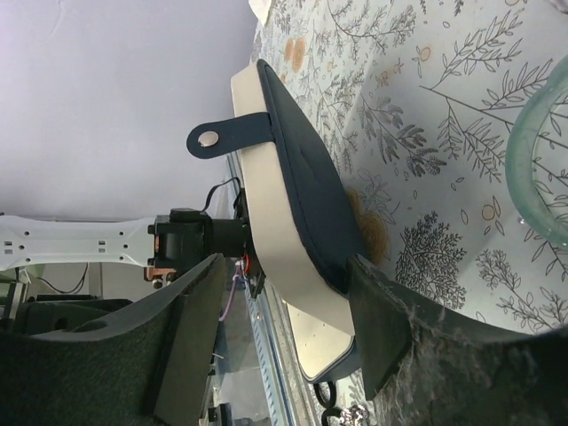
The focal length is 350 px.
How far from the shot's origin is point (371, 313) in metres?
0.105

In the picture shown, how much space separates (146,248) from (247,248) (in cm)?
14.8

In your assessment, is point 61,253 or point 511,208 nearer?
point 511,208

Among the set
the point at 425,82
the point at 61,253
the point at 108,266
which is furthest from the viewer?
the point at 108,266

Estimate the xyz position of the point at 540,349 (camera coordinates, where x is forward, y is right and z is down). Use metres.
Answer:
(0.040, 0.029, 0.015)

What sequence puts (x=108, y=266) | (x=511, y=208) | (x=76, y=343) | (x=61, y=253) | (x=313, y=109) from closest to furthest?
(x=76, y=343) → (x=511, y=208) → (x=313, y=109) → (x=61, y=253) → (x=108, y=266)

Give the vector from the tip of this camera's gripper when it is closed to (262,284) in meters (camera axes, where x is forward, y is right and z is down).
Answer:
(0.352, -0.035, 0.078)

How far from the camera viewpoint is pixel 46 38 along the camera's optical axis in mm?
571

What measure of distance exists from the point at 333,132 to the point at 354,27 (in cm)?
8.8

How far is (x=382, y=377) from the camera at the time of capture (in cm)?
9.2

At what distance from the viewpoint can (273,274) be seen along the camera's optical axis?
14.6cm

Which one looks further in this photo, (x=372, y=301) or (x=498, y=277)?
(x=498, y=277)

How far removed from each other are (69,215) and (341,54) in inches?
30.01

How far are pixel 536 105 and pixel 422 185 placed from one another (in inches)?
2.86

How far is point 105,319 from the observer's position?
8.1 centimetres

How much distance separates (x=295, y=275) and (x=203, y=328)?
46 mm

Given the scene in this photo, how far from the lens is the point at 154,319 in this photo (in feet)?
0.257

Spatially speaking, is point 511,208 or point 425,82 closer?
point 511,208

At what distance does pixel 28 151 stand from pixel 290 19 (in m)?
0.588

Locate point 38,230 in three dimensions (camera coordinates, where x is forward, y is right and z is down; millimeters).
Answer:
(433, -313, 17)

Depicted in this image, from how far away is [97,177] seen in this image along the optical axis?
0.760 m

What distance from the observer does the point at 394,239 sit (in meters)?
0.231

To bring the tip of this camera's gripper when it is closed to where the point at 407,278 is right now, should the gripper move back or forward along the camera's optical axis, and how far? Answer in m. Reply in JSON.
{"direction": "forward", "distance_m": 0.068}

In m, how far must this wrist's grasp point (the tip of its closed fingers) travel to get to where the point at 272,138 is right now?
0.059

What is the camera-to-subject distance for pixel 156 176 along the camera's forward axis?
2.607 feet

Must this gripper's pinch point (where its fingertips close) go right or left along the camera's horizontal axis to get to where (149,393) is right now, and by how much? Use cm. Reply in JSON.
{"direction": "left", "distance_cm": 2.7}

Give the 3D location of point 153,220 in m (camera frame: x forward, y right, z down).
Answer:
(0.495, -0.190, 0.005)
